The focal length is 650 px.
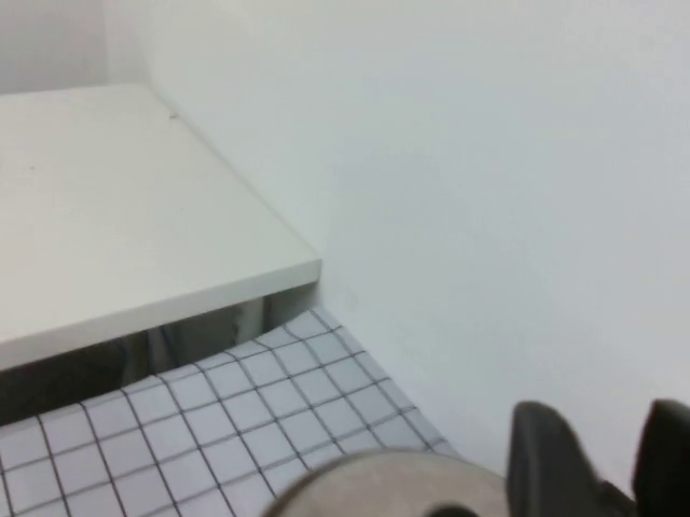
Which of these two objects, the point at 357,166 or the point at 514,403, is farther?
the point at 357,166

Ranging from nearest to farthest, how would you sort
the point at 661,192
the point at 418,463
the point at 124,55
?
the point at 661,192
the point at 418,463
the point at 124,55

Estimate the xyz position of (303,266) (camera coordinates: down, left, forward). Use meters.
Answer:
(-0.007, 0.048, 0.797)

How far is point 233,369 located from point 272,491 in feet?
0.527

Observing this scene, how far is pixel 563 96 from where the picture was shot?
18.28 inches

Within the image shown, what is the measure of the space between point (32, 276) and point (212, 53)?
1.312 ft

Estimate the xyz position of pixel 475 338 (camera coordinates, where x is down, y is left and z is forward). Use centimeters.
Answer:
(6.1, -12.3, 60.4)

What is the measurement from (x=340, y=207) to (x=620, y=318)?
0.355 m

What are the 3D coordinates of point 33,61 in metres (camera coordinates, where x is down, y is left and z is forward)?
(-0.378, 0.553, 1.181)

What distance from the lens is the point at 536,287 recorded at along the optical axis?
0.526 meters

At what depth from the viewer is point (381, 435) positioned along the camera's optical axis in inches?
26.52

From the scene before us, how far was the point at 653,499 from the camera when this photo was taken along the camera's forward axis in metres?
0.113

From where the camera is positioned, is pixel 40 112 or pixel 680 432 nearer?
pixel 680 432

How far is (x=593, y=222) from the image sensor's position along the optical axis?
1.532ft

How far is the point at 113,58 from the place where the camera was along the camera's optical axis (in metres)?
1.254

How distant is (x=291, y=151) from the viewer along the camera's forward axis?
31.41 inches

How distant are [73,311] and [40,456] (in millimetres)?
143

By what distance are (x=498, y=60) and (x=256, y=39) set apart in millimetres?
396

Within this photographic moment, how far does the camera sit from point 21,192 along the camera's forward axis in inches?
32.70

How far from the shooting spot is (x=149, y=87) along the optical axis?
1.142m

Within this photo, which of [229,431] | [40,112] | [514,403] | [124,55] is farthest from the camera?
[124,55]

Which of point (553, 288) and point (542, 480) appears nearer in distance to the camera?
point (542, 480)

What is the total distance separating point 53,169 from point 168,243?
9.10 inches
